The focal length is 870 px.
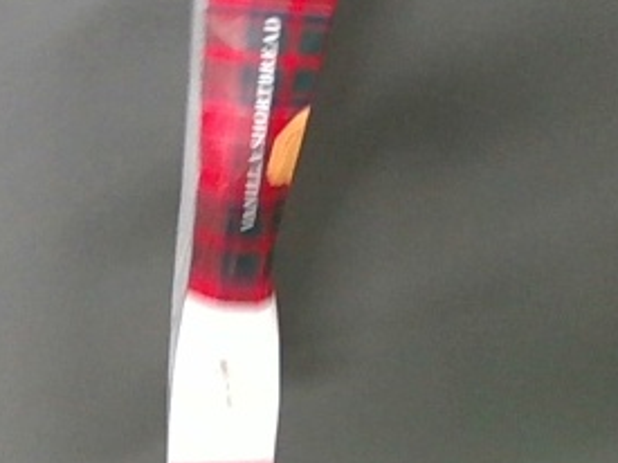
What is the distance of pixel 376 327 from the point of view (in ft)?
1.419

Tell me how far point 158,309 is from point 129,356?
0.096ft

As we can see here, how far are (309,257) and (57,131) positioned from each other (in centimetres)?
12.9

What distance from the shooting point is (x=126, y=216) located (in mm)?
385

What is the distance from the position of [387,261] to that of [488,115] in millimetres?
81

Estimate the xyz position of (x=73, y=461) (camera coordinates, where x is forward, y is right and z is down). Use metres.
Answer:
(0.435, -0.120, 0.117)

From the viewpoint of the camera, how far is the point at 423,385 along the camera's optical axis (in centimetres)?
45.1

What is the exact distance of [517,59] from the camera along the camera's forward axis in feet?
1.273

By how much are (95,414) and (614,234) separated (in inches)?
10.44

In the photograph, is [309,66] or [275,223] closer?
[309,66]

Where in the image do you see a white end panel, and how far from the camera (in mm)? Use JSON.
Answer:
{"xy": [223, 383], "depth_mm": 310}

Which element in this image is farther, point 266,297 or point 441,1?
point 441,1

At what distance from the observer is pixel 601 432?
484 millimetres

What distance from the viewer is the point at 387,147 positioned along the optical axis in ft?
1.293

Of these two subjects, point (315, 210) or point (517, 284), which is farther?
point (517, 284)

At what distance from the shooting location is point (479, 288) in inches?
17.06

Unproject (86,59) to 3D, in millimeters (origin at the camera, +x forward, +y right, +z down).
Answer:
(353, -93, -72)

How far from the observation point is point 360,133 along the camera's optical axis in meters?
0.388
